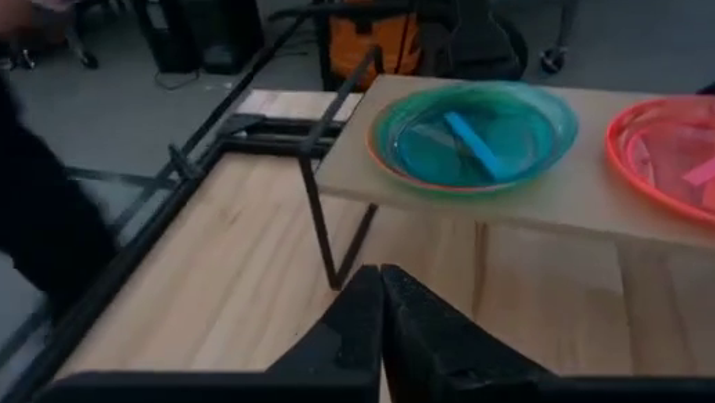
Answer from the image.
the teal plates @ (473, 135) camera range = 16 inches.
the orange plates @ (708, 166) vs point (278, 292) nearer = The orange plates @ (708, 166).
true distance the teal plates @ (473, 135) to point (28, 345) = 67 inches.
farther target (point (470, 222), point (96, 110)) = Point (96, 110).
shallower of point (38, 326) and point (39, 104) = Point (38, 326).
